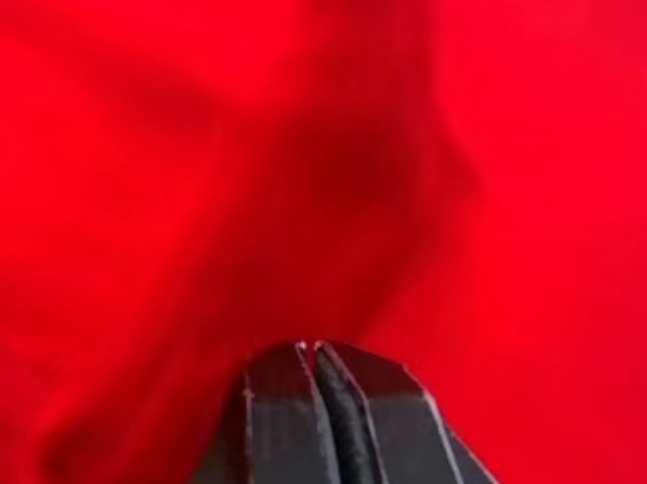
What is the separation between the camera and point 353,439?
0.231ft

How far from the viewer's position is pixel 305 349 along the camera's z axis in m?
0.08

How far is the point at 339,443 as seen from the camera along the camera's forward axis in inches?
2.80

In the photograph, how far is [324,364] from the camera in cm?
8.1

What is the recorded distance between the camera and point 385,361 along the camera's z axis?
0.08 metres
